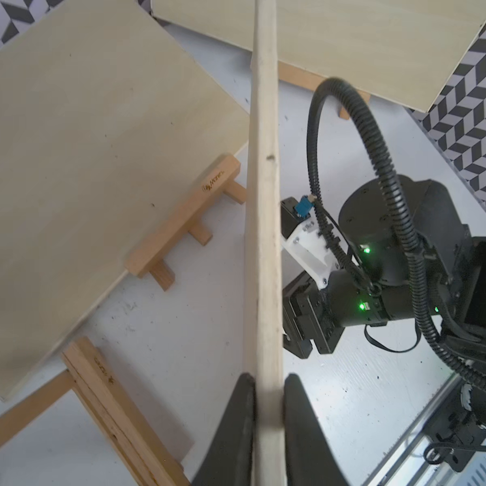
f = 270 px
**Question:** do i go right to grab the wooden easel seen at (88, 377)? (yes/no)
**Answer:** no

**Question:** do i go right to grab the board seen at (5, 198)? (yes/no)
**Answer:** no

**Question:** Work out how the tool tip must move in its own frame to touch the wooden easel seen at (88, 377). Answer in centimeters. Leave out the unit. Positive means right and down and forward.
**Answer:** -16.7, 15.0, 13.7

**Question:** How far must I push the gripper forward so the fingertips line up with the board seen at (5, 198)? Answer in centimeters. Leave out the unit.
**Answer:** 28.4

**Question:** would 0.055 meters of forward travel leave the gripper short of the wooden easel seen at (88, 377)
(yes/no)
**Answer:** yes

